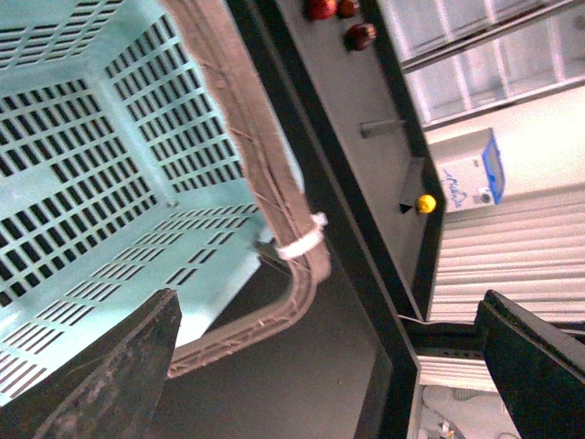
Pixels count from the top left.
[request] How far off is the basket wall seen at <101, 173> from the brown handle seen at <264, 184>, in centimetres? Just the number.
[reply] 30.8
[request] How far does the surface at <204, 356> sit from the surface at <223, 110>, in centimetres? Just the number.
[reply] 14.4
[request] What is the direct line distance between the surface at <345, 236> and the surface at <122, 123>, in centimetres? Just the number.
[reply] 51.4
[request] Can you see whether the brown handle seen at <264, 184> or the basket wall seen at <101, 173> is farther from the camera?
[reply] basket wall
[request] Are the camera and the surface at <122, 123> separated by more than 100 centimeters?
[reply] No.
